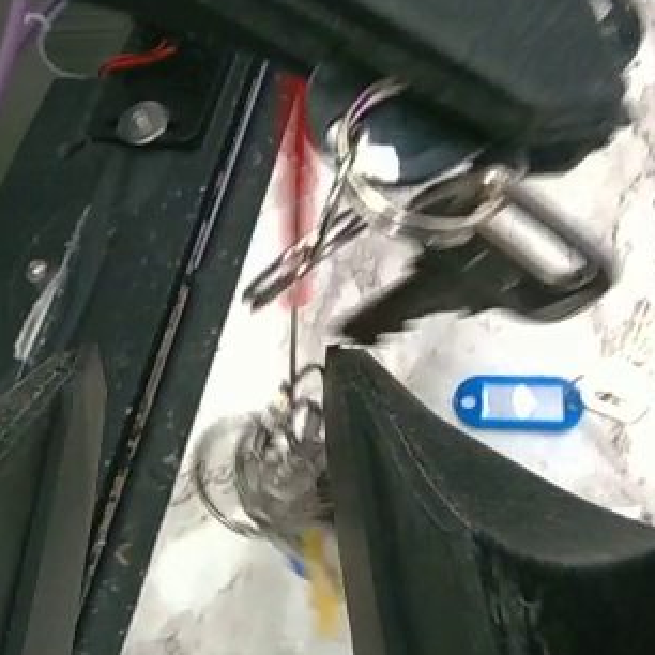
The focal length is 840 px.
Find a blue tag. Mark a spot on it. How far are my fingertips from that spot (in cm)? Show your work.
Where the fingertips would meet: pixel (209, 371), depth ~ 14.9 cm
Blue tag: pixel (489, 403), depth ~ 33.3 cm
Ahead = object depth - fingertip depth = 33.3 - 14.9 = 18.4 cm
Right of the fingertips ~ 10.4 cm
Down from the fingertips ~ 3.7 cm
Straight-line distance = sqrt(ahead**2 + right**2 + down**2) = sqrt(18.4**2 + 10.4**2 + 3.7**2) = 21.5 cm
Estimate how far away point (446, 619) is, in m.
0.061
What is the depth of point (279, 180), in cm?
42.6
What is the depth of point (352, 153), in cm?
10.4
